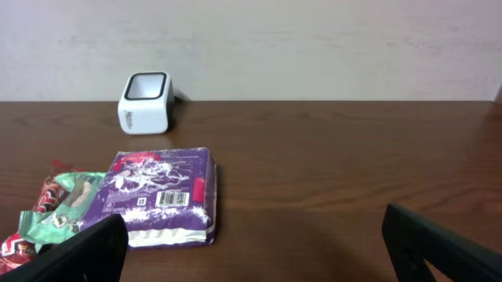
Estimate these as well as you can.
required lateral move for the barcode @ column 169, row 199: left
the green packet @ column 48, row 227 horizontal offset from tool tip: left: 19.8 centimeters
the red snack packet @ column 18, row 253 sideways distance from gripper: left: 21.7 centimeters
the green packet @ column 48, row 227 forward offset from the gripper tips along the gripper's axis: 11.6 centimeters
gripper advance to level with the red snack packet @ column 18, row 253: 9.8 centimeters
remaining gripper advance to the barcode @ column 169, row 199: 13.4 centimeters
